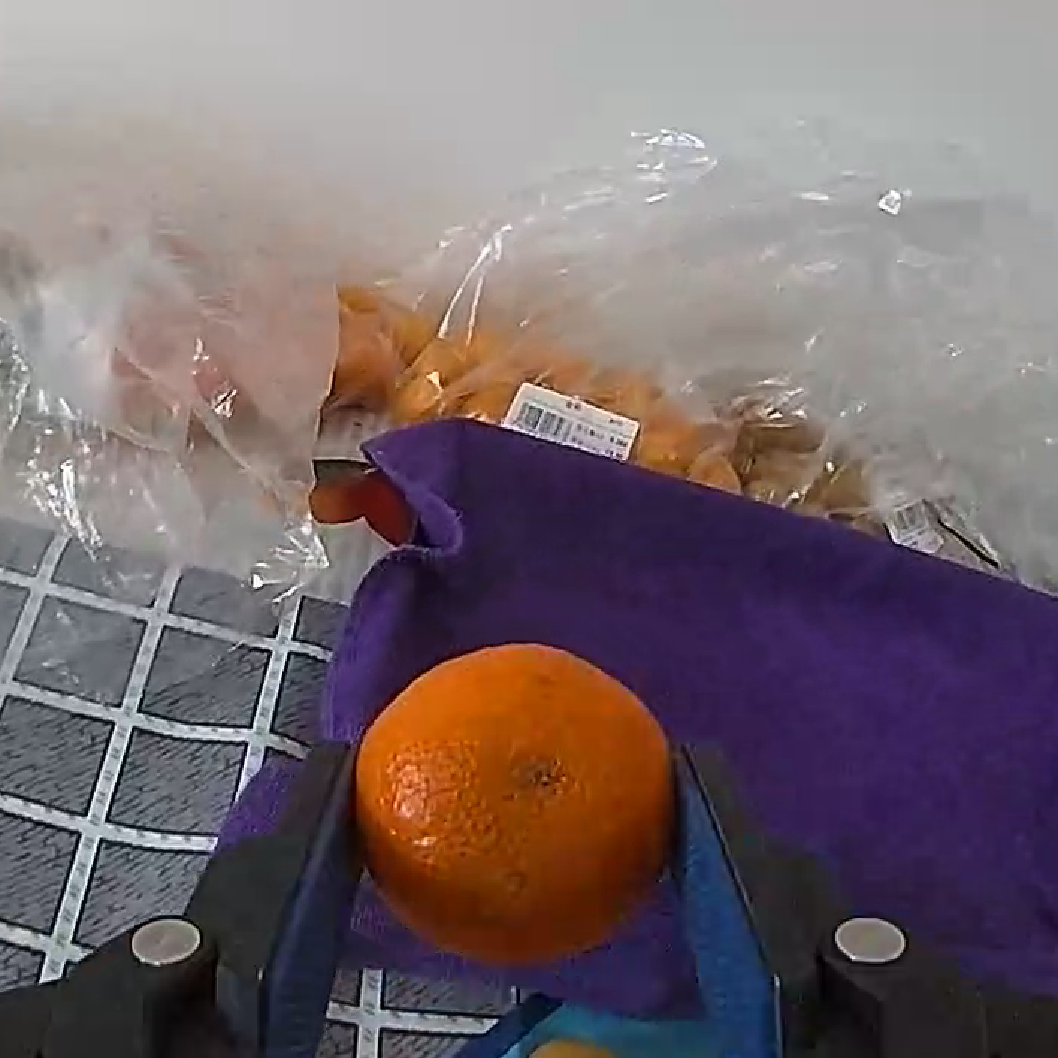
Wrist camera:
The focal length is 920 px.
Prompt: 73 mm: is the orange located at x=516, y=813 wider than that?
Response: no

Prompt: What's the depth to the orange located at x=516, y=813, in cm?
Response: 10.0 cm

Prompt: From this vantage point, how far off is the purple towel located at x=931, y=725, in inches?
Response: 13.7 in

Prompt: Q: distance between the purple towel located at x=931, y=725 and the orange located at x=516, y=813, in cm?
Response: 30.7 cm

